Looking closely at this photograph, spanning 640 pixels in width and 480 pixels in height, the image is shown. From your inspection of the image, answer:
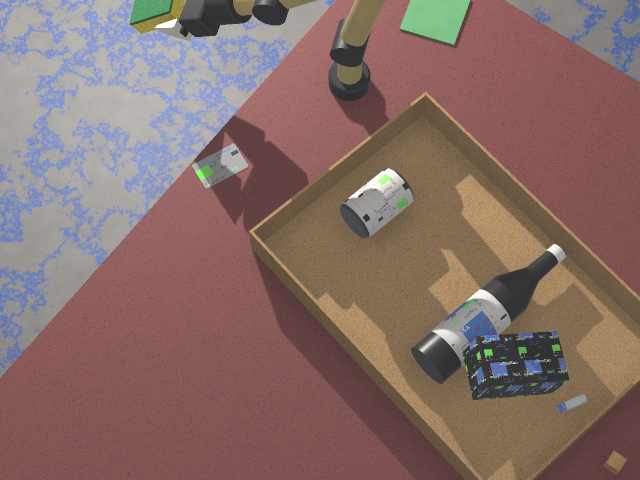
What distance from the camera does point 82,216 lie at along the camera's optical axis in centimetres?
302.4

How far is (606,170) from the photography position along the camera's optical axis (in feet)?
7.027

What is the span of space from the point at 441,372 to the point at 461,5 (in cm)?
73.3

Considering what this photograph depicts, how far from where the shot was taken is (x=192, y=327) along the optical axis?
6.676 ft

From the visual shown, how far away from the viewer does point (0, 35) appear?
3230 millimetres

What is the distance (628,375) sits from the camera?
78.50 inches

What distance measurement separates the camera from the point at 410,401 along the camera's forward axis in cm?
190.6

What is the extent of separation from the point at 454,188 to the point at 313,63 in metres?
0.354

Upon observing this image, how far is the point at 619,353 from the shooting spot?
6.590ft

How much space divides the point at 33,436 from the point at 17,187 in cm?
121.6

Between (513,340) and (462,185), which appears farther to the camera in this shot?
(462,185)

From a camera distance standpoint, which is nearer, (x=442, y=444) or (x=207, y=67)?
(x=442, y=444)

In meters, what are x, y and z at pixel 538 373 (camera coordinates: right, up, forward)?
(0.336, -0.205, 1.880)

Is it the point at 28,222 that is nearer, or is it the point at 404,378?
the point at 404,378

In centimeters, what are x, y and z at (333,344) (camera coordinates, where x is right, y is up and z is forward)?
(2.2, -17.3, 202.2)

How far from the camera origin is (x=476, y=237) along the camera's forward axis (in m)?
2.091

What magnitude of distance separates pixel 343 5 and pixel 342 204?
439 mm
